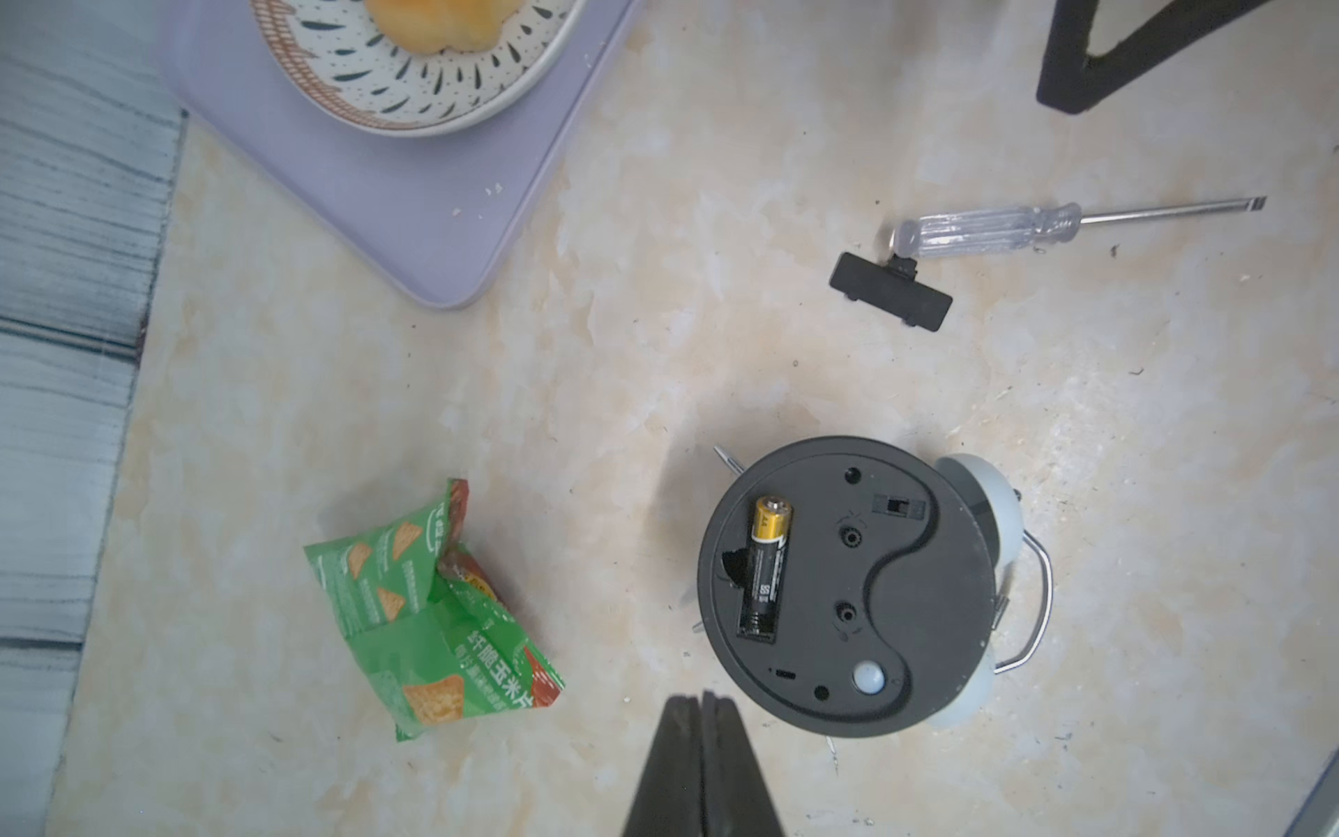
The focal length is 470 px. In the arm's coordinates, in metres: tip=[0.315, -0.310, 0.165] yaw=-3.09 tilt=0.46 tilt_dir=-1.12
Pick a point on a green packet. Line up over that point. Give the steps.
Green packet: at (448, 658)
Spot straight below the gripper: (730, 561)
Error right in the image: about -0.130 m
Error up in the image: about -0.047 m
Image right, in the arm's axes = (cos(yaw), sin(yaw)) = (cos(-3.09), sin(-3.09)) = (-0.999, -0.052)
Image up, in the arm's axes = (-sin(yaw), cos(yaw)) = (0.052, -0.999)
Move = error right * image right + error up * image up = -0.130 * (-0.999, -0.052) + (-0.047) * (0.052, -0.999) = (0.127, 0.054) m
New position = tip + move = (0.315, -0.310) + (0.127, 0.054) = (0.442, -0.256) m
Length of the move = sqrt(0.127^2 + 0.054^2) = 0.138 m
Lined up to begin with (within 0.02 m)? 0.138 >= 0.02, so no
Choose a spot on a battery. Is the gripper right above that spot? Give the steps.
Battery: at (774, 513)
Spot straight below the gripper: (730, 561)
Error right in the image: about 0.017 m
Error up in the image: about 0.020 m
Image right, in the arm's axes = (cos(yaw), sin(yaw)) = (cos(-3.09), sin(-3.09)) = (-0.999, -0.052)
Image up, in the arm's axes = (-sin(yaw), cos(yaw)) = (0.052, -0.999)
Move = error right * image right + error up * image up = 0.017 * (-0.999, -0.052) + 0.020 * (0.052, -0.999) = (-0.016, -0.021) m
New position = tip + move = (0.315, -0.310) + (-0.016, -0.021) = (0.299, -0.331) m
Length of the move = sqrt((-0.016)^2 + (-0.021)^2) = 0.026 m
Lined up (within 0.02 m)? 0.026 >= 0.02, so no
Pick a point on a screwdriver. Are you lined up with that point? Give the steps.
Screwdriver: at (987, 231)
Spot straight below the gripper: (730, 561)
Error right in the image: about 0.110 m
Error up in the image: about 0.133 m
Image right, in the arm's axes = (cos(yaw), sin(yaw)) = (cos(-3.09), sin(-3.09)) = (-0.999, -0.052)
Image up, in the arm's axes = (-sin(yaw), cos(yaw)) = (0.052, -0.999)
Move = error right * image right + error up * image up = 0.110 * (-0.999, -0.052) + 0.133 * (0.052, -0.999) = (-0.103, -0.139) m
New position = tip + move = (0.315, -0.310) + (-0.103, -0.139) = (0.212, -0.449) m
Length of the move = sqrt((-0.103)^2 + (-0.139)^2) = 0.173 m
Lined up (within 0.02 m)? 0.173 >= 0.02, so no
